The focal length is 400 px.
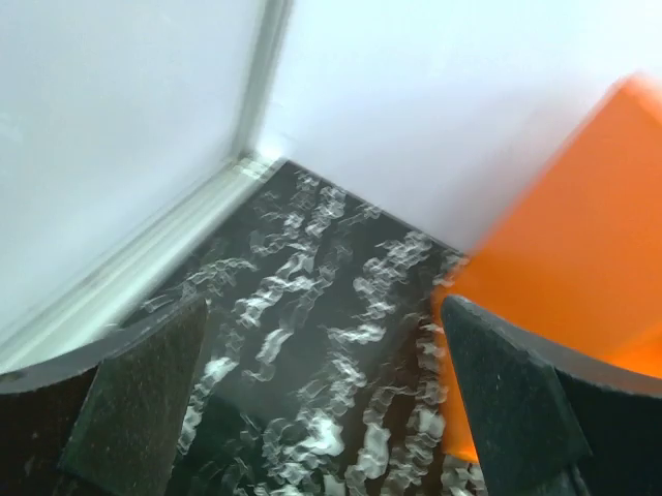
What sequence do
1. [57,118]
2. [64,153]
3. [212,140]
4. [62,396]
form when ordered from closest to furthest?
[62,396], [57,118], [64,153], [212,140]

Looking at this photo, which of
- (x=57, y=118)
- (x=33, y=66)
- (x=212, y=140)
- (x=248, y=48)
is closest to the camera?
(x=33, y=66)

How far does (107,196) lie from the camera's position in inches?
16.75

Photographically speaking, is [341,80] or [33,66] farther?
[341,80]

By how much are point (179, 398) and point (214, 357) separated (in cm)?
30.6

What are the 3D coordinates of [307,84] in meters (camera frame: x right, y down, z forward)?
(-0.039, -0.261, 0.626)

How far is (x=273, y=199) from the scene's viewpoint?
2.007ft

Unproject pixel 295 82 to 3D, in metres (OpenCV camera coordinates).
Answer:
(-0.059, -0.266, 0.631)

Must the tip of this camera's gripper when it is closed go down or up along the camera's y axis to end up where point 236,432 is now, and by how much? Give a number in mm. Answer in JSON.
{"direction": "down", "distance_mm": 147}

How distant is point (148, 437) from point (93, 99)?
1.107 ft

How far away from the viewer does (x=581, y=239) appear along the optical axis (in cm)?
36.7

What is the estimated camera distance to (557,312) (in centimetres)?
36.4

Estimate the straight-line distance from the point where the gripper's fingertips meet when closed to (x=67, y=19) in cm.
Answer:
29.2

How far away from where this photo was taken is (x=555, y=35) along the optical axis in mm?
485

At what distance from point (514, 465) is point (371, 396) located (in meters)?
0.37

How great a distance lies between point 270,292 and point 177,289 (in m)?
0.11

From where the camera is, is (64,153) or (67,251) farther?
(67,251)

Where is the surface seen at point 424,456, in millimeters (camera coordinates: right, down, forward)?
(96, 213, 416)

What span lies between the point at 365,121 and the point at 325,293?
290 mm

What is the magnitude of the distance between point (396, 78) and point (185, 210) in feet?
1.15

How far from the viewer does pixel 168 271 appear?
460mm

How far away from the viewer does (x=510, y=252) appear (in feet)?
1.53

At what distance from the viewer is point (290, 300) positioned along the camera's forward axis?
493mm

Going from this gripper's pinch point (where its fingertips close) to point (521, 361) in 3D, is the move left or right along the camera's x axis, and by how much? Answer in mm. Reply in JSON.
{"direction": "right", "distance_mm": 45}

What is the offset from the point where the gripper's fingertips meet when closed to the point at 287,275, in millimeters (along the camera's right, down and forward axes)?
(-57, 11, 370)

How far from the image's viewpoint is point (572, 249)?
14.70 inches
